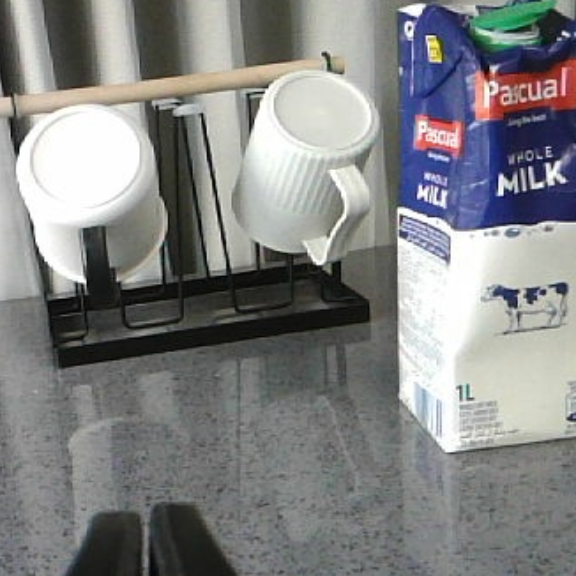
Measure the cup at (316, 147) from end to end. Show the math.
Actual size ≈ 11.9 cm
Opposite edges: (282, 252), (340, 76)
Size in pixels = sqrt((340 - 282)^2 + (252 - 76)^2) = 185 px
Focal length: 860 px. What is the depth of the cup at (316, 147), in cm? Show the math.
Distance = focal length * actual size / size in pixels = 860 * 11.9 / 185 = 55.3 cm
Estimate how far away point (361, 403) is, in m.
0.486
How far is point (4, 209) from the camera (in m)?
0.741
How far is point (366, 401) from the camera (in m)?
0.487
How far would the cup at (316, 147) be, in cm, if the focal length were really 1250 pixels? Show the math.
Distance = focal length * actual size / size in pixels = 1250 * 11.9 / 185 = 80.4 cm
